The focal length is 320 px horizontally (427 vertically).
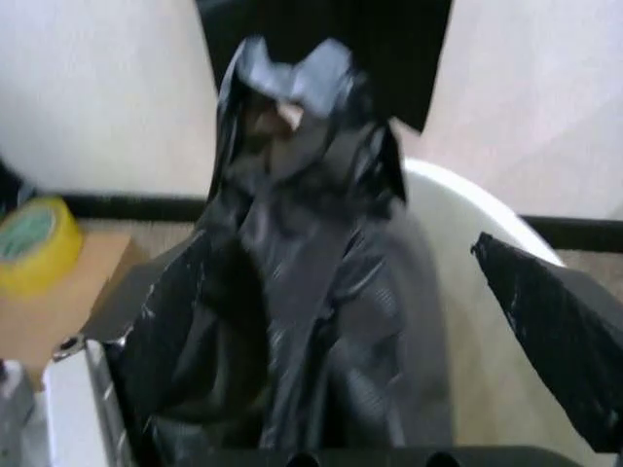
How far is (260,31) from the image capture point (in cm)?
36.6

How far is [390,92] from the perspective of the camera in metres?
0.378

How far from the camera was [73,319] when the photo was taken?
0.452 m

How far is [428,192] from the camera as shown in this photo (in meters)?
0.264
